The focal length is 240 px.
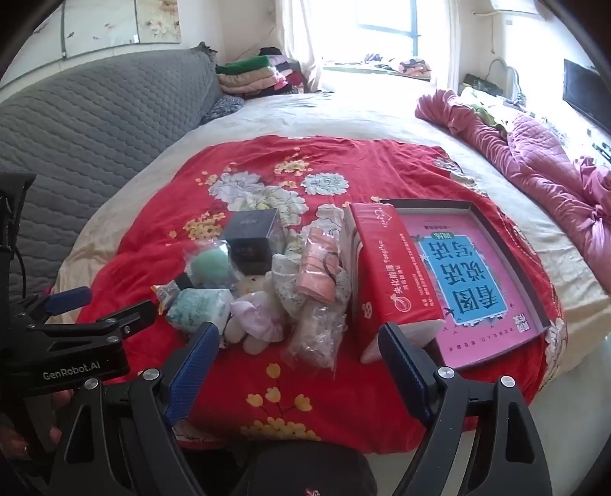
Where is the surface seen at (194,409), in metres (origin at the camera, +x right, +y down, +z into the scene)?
(-0.122, 0.169, 0.212)

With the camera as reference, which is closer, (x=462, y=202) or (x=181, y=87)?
(x=462, y=202)

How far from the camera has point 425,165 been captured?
538 millimetres

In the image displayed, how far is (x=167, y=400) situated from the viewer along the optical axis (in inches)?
2.46

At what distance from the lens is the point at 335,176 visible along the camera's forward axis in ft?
1.737

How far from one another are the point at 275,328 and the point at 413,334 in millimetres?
146

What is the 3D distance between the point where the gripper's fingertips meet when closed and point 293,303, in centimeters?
11.9

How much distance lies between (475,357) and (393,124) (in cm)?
98.3

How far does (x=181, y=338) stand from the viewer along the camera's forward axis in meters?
0.264

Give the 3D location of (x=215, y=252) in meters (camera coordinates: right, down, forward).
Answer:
(-0.110, -0.012, 0.291)

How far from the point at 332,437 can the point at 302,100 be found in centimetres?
162.6

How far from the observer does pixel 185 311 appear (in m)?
0.246

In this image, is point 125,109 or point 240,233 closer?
point 240,233

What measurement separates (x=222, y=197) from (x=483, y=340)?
0.557 metres

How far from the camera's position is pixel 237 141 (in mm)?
764

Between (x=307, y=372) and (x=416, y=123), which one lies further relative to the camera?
(x=416, y=123)

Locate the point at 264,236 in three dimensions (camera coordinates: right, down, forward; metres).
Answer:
(-0.047, -0.033, 0.305)

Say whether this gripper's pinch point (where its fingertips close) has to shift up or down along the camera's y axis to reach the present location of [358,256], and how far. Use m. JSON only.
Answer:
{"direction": "up", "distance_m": 0.041}

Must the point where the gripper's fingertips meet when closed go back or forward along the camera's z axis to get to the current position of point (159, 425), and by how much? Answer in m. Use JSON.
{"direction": "back", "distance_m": 0.080}

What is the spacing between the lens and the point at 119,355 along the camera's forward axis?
84 mm

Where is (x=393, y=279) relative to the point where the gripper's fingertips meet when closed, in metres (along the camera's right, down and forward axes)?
(0.088, -0.019, 0.086)

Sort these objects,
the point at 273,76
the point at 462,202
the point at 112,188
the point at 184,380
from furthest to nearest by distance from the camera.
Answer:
the point at 273,76 > the point at 112,188 > the point at 462,202 > the point at 184,380

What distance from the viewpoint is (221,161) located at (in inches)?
24.50

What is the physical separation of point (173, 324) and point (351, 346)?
213 millimetres

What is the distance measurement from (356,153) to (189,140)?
28.88 inches

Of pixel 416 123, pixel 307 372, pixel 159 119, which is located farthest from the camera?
pixel 416 123

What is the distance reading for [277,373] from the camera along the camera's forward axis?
0.234 m
